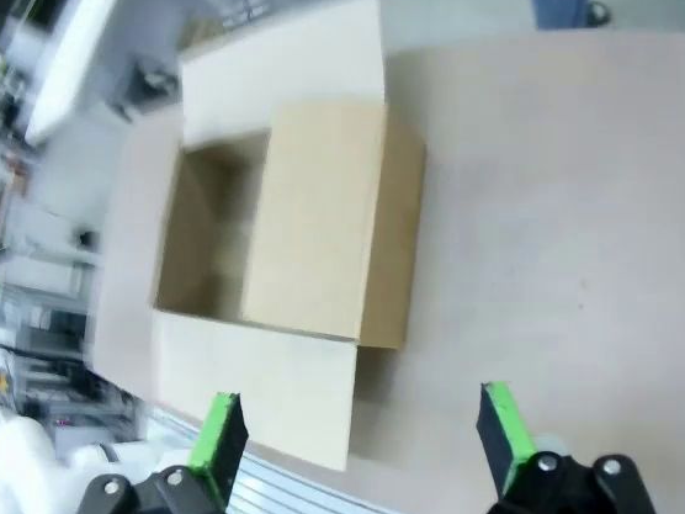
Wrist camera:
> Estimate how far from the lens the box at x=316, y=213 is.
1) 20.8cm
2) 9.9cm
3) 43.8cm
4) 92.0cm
3) 43.8cm
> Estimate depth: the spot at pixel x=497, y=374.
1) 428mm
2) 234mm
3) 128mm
1) 428mm
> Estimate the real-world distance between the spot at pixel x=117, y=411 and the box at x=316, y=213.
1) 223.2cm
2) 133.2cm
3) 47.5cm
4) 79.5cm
1) 223.2cm
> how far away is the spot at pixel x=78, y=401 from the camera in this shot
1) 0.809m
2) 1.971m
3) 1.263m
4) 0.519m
2) 1.971m
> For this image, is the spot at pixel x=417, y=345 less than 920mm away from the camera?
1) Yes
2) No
1) Yes
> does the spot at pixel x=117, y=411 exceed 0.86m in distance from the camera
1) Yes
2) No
1) Yes
